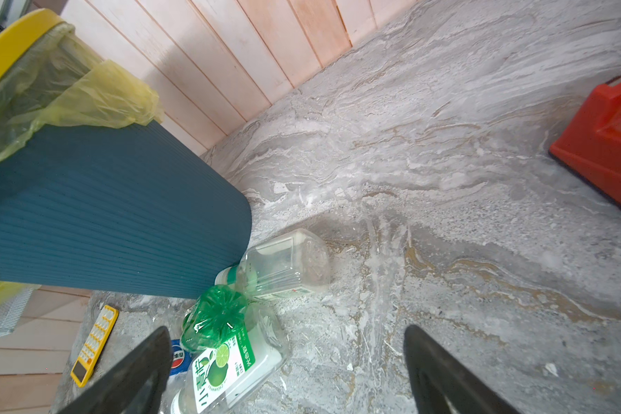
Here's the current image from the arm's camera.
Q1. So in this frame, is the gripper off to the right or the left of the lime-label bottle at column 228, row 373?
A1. right

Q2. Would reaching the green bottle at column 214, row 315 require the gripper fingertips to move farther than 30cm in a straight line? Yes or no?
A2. No.

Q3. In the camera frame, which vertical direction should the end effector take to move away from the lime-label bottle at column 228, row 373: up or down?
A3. up

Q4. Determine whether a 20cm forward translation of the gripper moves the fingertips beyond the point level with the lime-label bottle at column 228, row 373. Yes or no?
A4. Yes.

